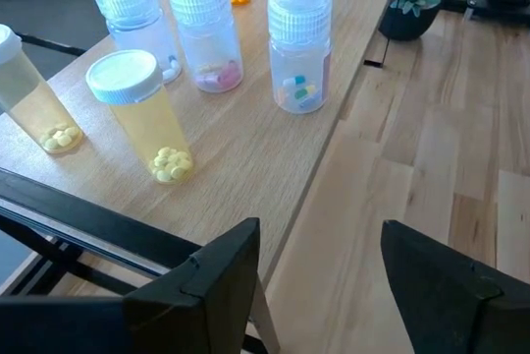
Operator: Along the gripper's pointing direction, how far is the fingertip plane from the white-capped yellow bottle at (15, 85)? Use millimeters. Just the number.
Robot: 54
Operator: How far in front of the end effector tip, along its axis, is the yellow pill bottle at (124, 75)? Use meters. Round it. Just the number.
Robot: 0.03
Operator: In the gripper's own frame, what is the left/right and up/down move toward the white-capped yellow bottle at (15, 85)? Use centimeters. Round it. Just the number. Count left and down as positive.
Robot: (+14, -5)
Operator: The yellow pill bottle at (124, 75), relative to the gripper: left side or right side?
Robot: left
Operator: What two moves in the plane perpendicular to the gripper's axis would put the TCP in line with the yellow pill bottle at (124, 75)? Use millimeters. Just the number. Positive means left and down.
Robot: (+75, -52)
